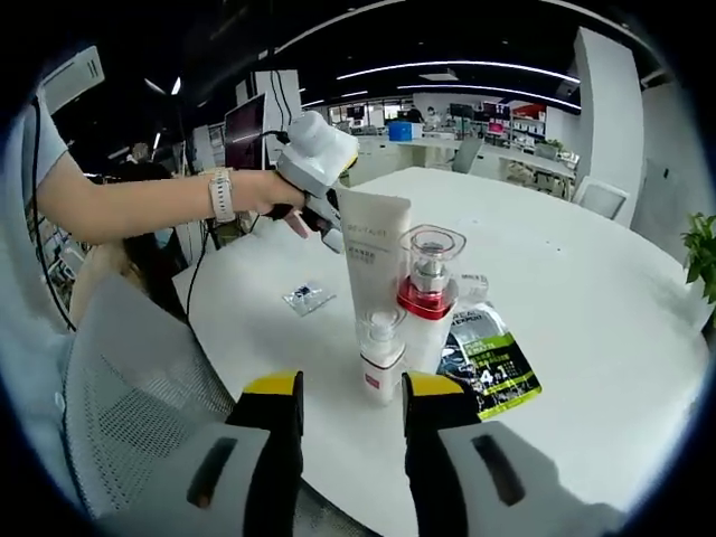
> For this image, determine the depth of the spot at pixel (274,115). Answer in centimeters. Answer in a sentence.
Measured from the camera, the spot at pixel (274,115) is 325.4 cm away.
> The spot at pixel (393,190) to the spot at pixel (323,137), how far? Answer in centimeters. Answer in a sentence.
The spot at pixel (393,190) and the spot at pixel (323,137) sit about 61.8 cm from each other.
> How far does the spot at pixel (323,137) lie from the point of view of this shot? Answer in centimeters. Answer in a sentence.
As far as I can tell, the spot at pixel (323,137) is 19.5 cm from the camera.
